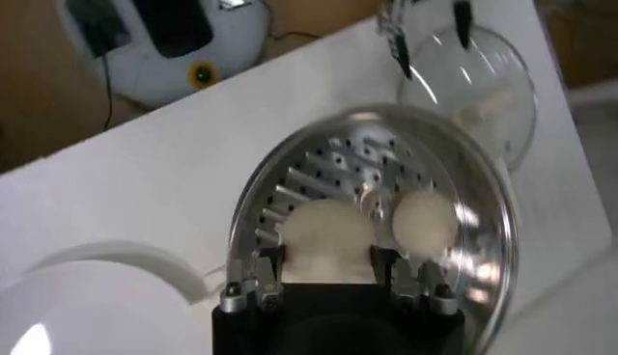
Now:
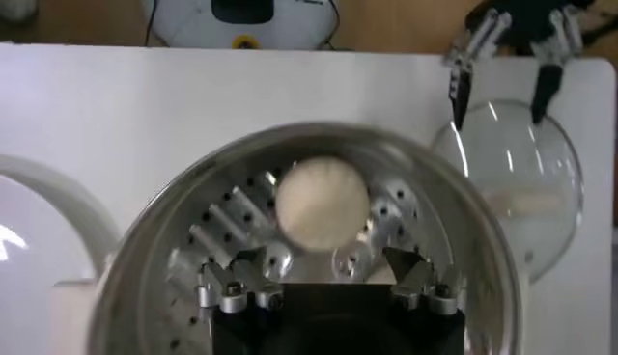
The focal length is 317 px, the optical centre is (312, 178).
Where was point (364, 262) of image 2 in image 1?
[386, 202]
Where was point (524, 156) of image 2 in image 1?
[474, 66]
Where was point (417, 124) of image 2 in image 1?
[380, 81]
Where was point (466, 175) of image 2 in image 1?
[436, 104]
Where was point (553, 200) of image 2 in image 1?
[509, 94]
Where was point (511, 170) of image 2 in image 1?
[469, 82]
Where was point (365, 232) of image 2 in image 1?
[377, 180]
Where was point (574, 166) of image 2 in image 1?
[515, 56]
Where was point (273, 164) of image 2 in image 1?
[292, 161]
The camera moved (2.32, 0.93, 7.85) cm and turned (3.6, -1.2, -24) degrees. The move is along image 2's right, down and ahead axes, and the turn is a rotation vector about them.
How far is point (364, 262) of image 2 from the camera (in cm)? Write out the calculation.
Same point in image 1: (386, 202)
Lens distortion: small
With the camera's turn undone = (386, 202) rotated by (-3.6, 1.2, 24) degrees = (373, 252)
Disparity in y = 252 - 262 = -10 px
Pixels from centre = 252 - 178 = 74 px
Depth = (focal length × move down - pixels from centre × move ahead) / disparity = (317 × 0.93 - 74 × 7.85) / (-10) = (294.81 - 580.9) / (-10) = -286.09 / (-10) = 28.6 cm
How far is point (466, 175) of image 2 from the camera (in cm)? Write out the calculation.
Same point in image 1: (436, 104)
Lens distortion: small
With the camera's turn undone = (436, 104) rotated by (-3.6, 1.2, 24) degrees = (458, 182)
Disparity in x = 458 - 466 = -8 px, too small to triangulate
Estimated depth ≈ 46.4 cm
